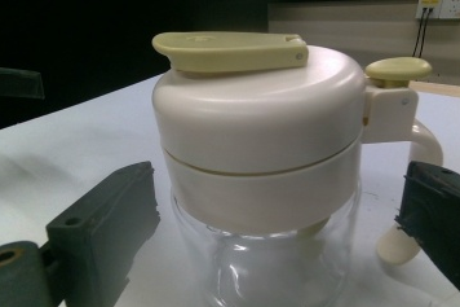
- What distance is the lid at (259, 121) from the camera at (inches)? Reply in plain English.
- The lid at (259, 121) has a depth from the camera of 3.0 in.
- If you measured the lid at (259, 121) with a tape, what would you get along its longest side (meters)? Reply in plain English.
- The estimate for the length of the lid at (259, 121) is 0.065 m.
